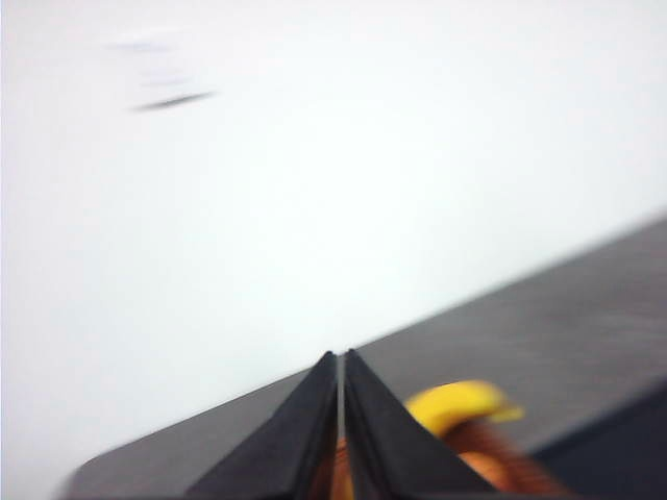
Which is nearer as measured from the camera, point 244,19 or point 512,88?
point 244,19

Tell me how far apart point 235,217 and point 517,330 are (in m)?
0.48

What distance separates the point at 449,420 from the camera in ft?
1.61

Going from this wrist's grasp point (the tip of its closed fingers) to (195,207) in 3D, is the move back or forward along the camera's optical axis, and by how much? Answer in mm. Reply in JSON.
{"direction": "forward", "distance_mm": 562}

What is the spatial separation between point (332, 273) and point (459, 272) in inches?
9.88

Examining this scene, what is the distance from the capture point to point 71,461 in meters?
0.70

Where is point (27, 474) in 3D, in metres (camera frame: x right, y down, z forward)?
(-0.452, 0.323, 0.680)

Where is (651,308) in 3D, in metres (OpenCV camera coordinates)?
(0.473, 0.089, 0.724)

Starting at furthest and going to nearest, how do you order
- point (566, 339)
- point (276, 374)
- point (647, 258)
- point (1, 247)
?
point (647, 258), point (276, 374), point (566, 339), point (1, 247)

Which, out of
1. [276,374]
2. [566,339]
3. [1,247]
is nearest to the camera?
[1,247]

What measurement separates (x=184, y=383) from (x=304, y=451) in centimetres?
72.2

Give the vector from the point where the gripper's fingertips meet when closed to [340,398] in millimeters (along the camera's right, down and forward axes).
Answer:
(-2, 168, 508)

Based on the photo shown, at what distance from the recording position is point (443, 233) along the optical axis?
850 mm

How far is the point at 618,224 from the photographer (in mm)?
1004

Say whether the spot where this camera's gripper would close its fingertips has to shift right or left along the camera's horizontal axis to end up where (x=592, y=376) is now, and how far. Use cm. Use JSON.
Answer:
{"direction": "right", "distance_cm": 32.5}

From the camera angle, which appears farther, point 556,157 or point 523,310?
point 556,157

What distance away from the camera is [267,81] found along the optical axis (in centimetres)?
68.7

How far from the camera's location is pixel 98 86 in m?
0.61

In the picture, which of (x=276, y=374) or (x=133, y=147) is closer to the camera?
(x=133, y=147)

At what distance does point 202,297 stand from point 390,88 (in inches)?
17.35

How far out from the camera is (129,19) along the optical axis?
23.96 inches

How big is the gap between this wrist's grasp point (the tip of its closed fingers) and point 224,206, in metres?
0.61

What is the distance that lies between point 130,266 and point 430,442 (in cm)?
66.8

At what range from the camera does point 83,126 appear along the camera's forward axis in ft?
2.02

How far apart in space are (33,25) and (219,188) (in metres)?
0.29

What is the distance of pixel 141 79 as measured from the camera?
62.7 centimetres

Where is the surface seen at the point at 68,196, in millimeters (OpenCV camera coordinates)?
(-359, -71, 625)
